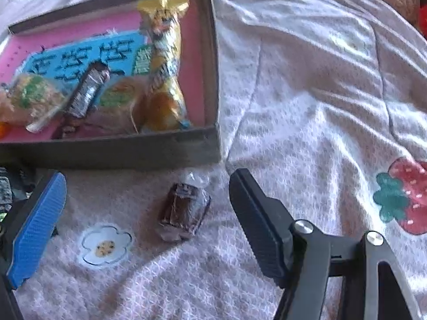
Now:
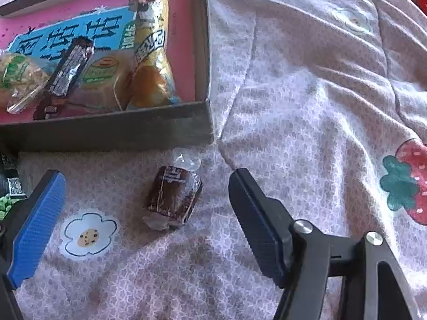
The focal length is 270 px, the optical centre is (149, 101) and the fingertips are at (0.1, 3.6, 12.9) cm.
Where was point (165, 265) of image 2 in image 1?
[177, 272]
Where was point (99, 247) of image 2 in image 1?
[116, 257]
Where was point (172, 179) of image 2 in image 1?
[184, 195]
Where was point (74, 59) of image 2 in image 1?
[91, 82]
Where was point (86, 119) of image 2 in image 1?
[104, 140]
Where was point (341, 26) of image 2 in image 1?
[340, 51]
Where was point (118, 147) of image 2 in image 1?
[133, 166]
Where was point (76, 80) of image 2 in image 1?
[93, 103]
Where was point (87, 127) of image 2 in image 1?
[103, 147]
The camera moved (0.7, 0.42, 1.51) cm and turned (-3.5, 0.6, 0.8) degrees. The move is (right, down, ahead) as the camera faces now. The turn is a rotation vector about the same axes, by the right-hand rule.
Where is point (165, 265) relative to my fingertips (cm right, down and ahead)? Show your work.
In image 1: (177, 272)
Lens distortion: too large to triangulate
Depth ≈ 11.7 cm
Right of the camera ≈ 0.8 cm
Down from the camera ≈ 8.2 cm
Offset = (right, down, depth) − fingertips = (0.8, 8.2, 11.7) − (0.1, 3.6, 12.9) = (0.7, 4.6, -1.2) cm
Between the fingers? no
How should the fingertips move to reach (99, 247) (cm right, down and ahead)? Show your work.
In image 1: (116, 257)
Lens distortion: noticeable, but triangulation still works here
Corrected for the turn = (116, 257) rotated by (3.5, -0.6, -0.8) degrees = (116, 236)
Parallax in x = 116 − 99 = 17 px
Pixels from centre = 116 − 149 = -33 px
Depth = (focal length × move right − pixels from centre × move ahead) / parallax = (270 × 0.7 − (-33) × 1.51) / 17 = (189 − (-49.83)) / 17 = 238.83 / 17 = 14.0 cm
Right of the camera ≈ -2.9 cm
Down from the camera ≈ 8.5 cm
Offset = (right, down, depth) − fingertips = (-2.9, 8.5, 14.0) − (0.1, 3.6, 12.9) = (-3.0, 4.9, 1.1) cm
Between the fingers? no
